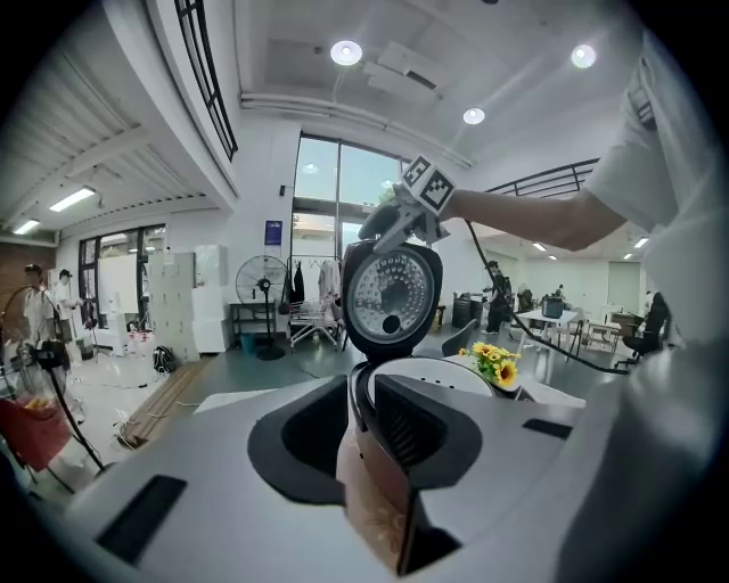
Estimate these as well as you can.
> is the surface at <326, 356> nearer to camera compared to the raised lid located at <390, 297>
No.
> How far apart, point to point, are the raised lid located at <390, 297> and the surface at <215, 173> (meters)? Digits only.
2.765
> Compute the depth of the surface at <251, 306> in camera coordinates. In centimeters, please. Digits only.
252.4
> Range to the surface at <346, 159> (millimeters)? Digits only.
3467
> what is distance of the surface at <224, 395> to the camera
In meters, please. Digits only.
0.440
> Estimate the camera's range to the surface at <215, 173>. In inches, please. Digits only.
62.2
